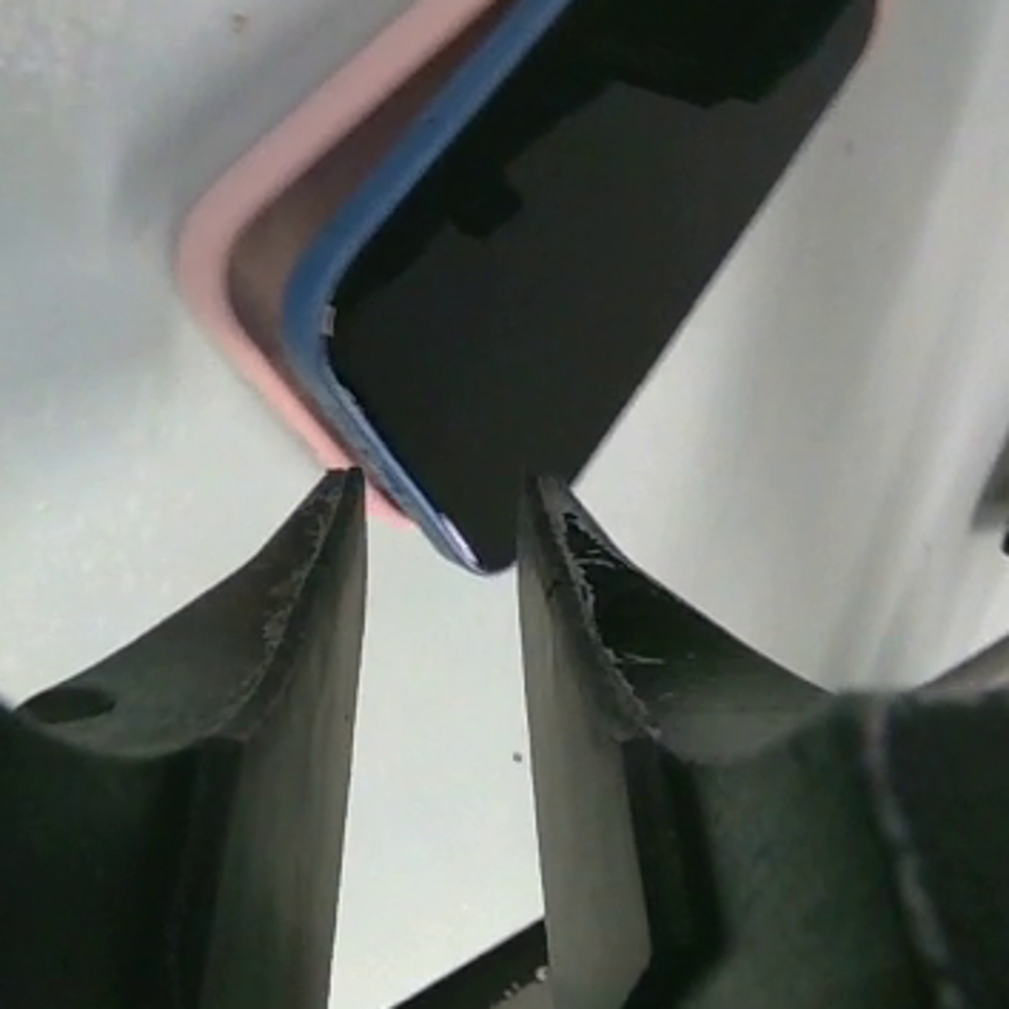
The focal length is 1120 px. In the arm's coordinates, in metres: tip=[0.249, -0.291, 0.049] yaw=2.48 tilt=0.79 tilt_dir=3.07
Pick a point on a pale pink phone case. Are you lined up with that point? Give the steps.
Pale pink phone case: pixel (252, 226)
Where the gripper would land, going straight down: (383, 465)
Gap right in the picture ≈ -0.005 m
Gap up in the picture ≈ 0.031 m
Picture right, in the arm's axes = (cos(yaw), sin(yaw)) = (cos(2.48), sin(2.48)) = (-0.789, 0.614)
Picture up, in the arm's axes = (-sin(yaw), cos(yaw)) = (-0.614, -0.789)
Move = gap right · picture right + gap up · picture up = -0.005 · (-0.789, 0.614) + 0.031 · (-0.614, -0.789) = (-0.015, -0.028) m
Target = tip + move = (0.249, -0.291) + (-0.015, -0.028) = (0.234, -0.319) m
Length of the move = √((-0.015)² + (-0.028)²) = 0.032 m
Lined up (within 0.02 m)? 0.032 ≥ 0.02, so no
